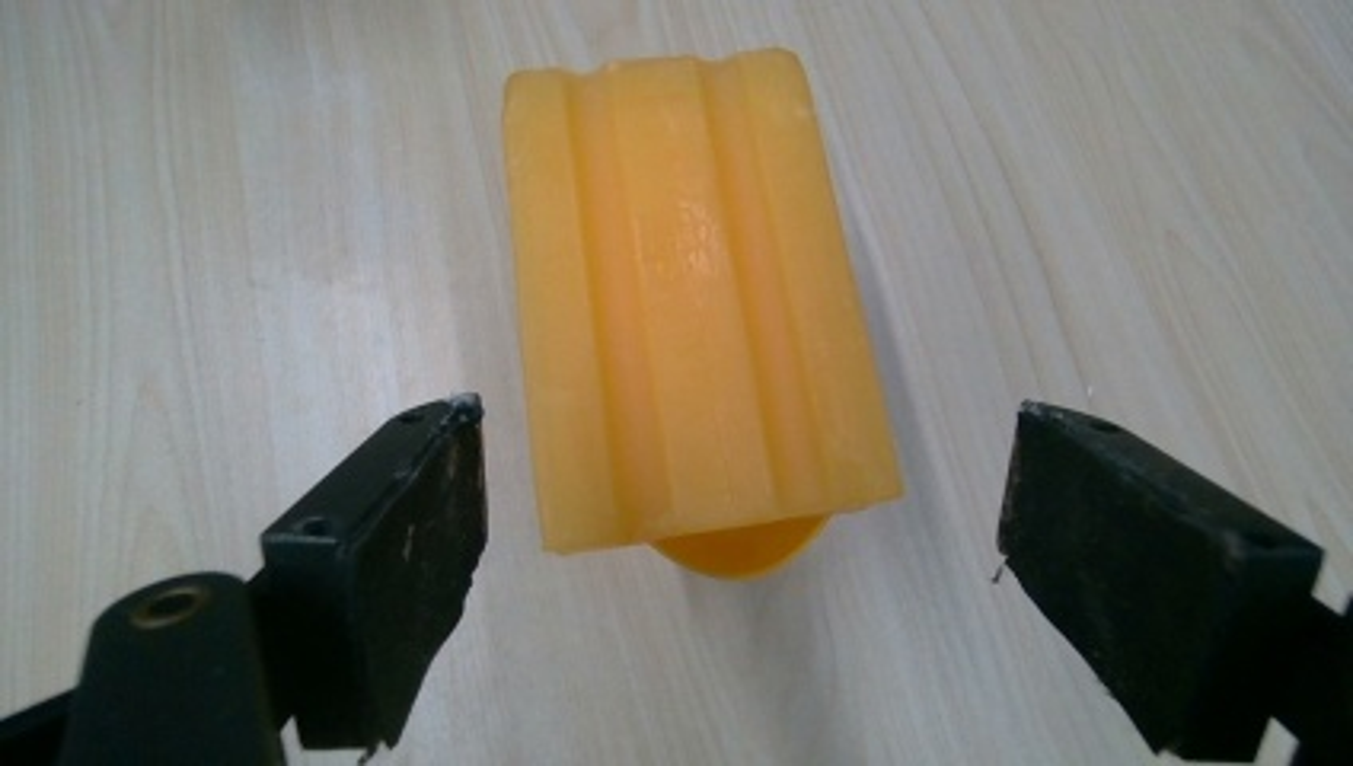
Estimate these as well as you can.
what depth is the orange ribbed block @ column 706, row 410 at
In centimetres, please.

~13.6 cm

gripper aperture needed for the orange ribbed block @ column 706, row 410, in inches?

~2.7 in

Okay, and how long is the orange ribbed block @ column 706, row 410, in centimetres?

~11.8 cm

